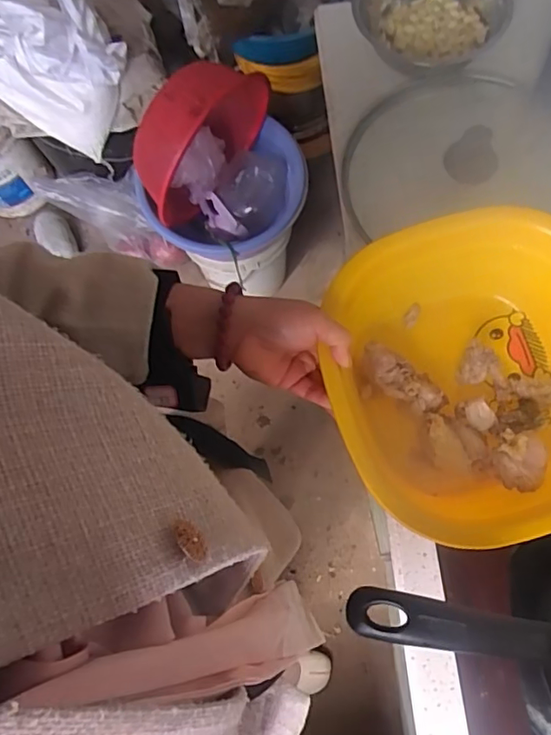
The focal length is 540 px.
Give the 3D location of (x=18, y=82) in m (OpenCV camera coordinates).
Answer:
(-0.547, -0.608, 1.256)

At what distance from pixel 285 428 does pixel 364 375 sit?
932 millimetres

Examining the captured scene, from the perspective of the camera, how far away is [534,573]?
611 mm

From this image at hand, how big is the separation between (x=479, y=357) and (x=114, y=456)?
377 mm

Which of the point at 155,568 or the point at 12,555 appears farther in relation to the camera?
the point at 155,568

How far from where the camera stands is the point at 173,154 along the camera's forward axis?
40.12 inches

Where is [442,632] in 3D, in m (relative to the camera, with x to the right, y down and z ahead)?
(0.108, 0.172, 0.333)

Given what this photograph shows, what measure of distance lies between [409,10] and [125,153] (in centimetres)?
89.6

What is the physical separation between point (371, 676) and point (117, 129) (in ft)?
4.672

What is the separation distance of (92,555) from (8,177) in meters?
1.572

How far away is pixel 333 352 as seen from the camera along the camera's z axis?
44.0cm

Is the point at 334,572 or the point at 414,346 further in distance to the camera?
the point at 334,572

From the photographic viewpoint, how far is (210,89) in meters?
0.950

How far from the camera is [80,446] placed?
0.776 ft

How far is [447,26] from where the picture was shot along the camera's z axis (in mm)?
752

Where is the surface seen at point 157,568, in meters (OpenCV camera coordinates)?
(-0.049, 0.086, 0.230)

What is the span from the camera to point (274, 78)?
1.364m

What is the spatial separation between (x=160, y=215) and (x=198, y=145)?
0.513 feet

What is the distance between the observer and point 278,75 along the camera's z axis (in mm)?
1356

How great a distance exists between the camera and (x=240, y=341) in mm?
420

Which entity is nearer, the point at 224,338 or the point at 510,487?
the point at 224,338

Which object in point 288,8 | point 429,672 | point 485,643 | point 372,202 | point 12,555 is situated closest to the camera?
point 12,555

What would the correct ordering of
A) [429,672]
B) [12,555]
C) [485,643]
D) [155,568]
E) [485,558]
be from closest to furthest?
[12,555] → [155,568] → [485,643] → [429,672] → [485,558]
